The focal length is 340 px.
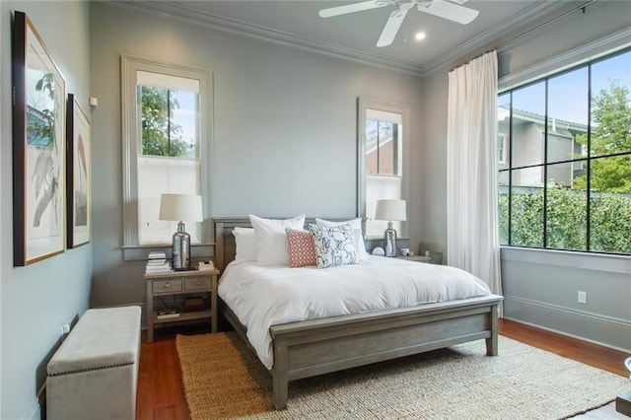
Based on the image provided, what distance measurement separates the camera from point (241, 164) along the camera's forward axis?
3.96m

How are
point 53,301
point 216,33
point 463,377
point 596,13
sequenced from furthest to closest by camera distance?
point 216,33 → point 596,13 → point 463,377 → point 53,301

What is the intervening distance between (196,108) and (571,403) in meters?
4.05

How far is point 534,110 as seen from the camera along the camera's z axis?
12.5 feet

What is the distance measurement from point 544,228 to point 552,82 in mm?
1545

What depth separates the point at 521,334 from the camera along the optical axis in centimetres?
339

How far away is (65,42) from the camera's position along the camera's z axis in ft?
7.80

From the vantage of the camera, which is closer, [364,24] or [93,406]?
[93,406]

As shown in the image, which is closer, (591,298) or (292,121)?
(591,298)

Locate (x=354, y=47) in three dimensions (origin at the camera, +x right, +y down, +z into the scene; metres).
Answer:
(0.51, -2.10, 4.45)

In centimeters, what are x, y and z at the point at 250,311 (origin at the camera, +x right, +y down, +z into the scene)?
(-46, 71, 242)

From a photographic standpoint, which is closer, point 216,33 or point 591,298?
point 591,298

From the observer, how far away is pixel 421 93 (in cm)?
514

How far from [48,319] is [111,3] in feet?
10.1

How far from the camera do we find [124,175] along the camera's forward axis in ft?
11.2

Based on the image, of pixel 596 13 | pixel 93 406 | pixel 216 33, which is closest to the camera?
pixel 93 406

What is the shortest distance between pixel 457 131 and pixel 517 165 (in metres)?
0.82

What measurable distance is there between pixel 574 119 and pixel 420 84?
2.21m

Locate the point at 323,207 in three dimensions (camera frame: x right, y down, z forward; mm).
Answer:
(108, -32, 4430)

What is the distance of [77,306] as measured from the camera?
2672mm

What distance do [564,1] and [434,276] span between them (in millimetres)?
2980

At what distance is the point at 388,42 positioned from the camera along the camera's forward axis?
10.6 ft

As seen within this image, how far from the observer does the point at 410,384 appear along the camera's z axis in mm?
2348
